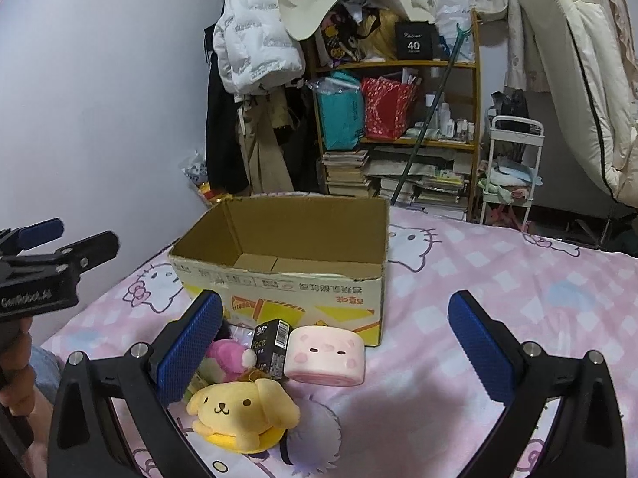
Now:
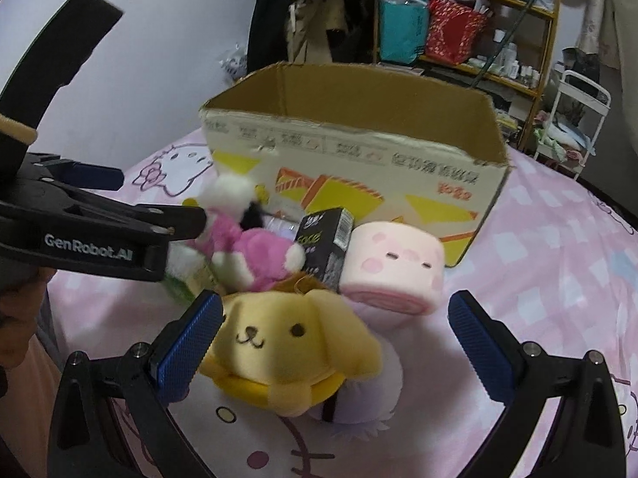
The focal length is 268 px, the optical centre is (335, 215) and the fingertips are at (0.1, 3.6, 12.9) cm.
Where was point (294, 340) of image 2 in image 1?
[245, 408]
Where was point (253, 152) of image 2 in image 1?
[211, 285]
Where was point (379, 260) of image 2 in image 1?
[305, 353]
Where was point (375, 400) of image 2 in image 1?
[315, 446]
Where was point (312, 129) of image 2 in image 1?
[244, 272]
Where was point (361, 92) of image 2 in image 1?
[289, 217]
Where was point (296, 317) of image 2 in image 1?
[246, 394]
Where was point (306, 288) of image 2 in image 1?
[255, 378]
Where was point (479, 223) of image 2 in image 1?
[380, 315]
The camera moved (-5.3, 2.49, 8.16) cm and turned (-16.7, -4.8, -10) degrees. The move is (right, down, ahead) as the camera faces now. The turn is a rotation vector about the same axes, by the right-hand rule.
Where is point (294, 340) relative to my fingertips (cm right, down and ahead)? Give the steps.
Match in image 1: (245, 408)
Lens distortion: too large to triangulate
Estimated depth ≈ 10.5 cm
Right of the camera ≈ -1.8 cm
Down from the camera ≈ 5.4 cm
From the fingertips = (right, down, depth) − fingertips = (-1.8, 5.4, 10.5) − (0.1, 3.6, 12.9) = (-1.9, 1.8, -2.4) cm
Between the fingers? maybe
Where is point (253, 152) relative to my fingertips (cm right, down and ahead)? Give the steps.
Match in image 1: (211, 285)
Lens distortion: too large to triangulate
Estimated depth ≈ 20.8 cm
Right of the camera ≈ -6.8 cm
Down from the camera ≈ -5.2 cm
From the fingertips = (right, down, depth) − fingertips = (-6.8, -5.2, 20.8) − (0.1, 3.6, 12.9) = (-6.9, -8.8, 7.9) cm
Between the fingers? no
